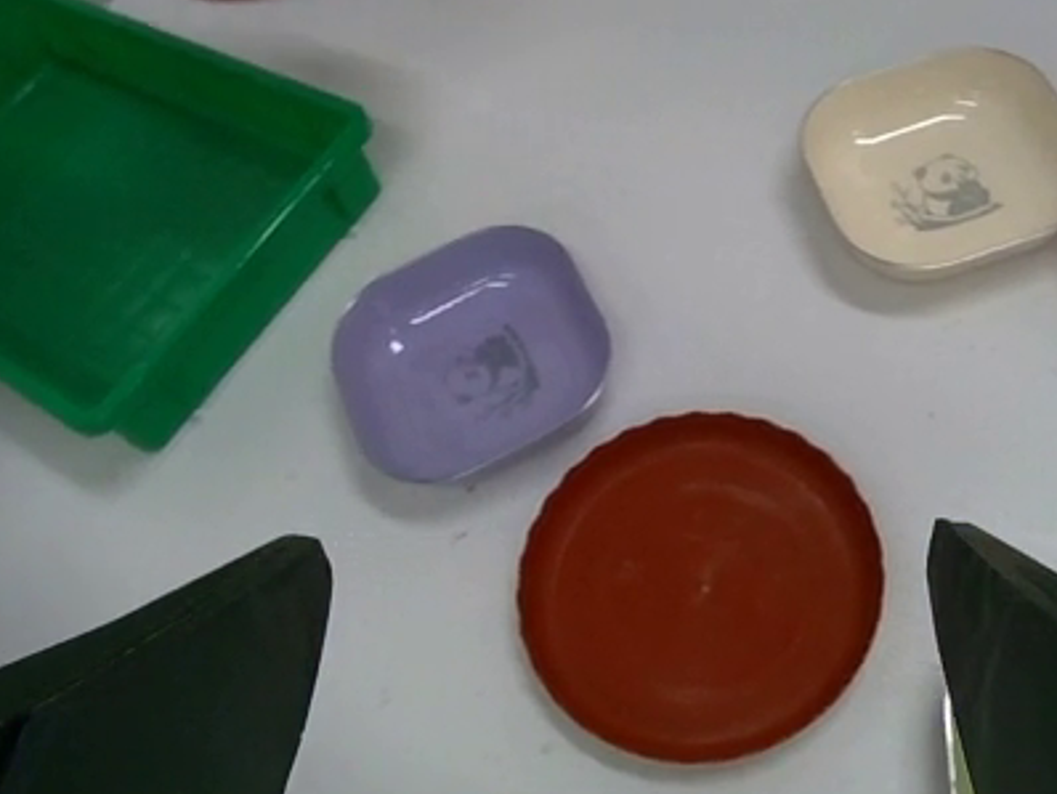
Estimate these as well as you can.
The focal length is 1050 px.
Relative to the photo, should the lavender plate at (x=474, y=354) be pushed down or up so it arrives at the green plastic bin at (x=83, y=195)?
up
Right or left: which way would the green plastic bin at (x=83, y=195) need to move to be horizontally centred in the frame?
right
Seen from the wrist camera, is moving the green plastic bin at (x=83, y=195) toward the lavender plate at (x=474, y=354) a move to the right or to the left?
right
Is the lavender plate at (x=474, y=354) under 3 in wide? Reply YES or NO.
NO.
